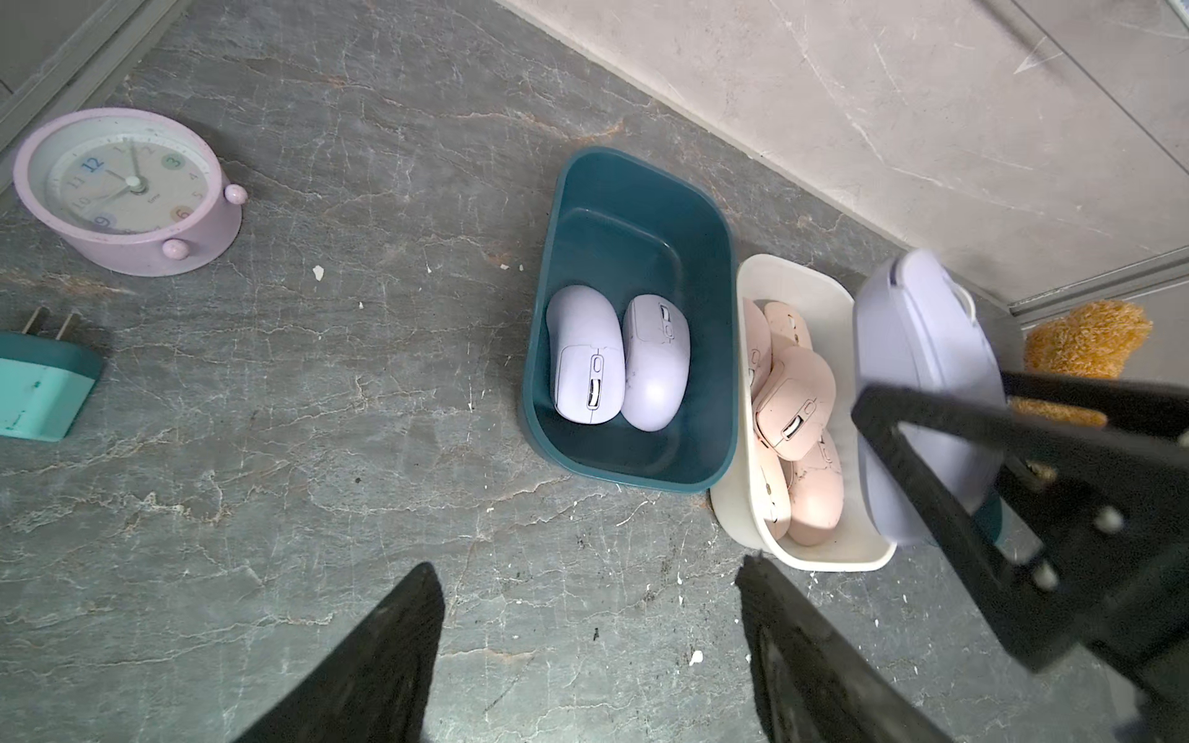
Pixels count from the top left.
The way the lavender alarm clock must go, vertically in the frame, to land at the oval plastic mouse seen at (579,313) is down.
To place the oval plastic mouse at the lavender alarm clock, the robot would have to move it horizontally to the left in the image.
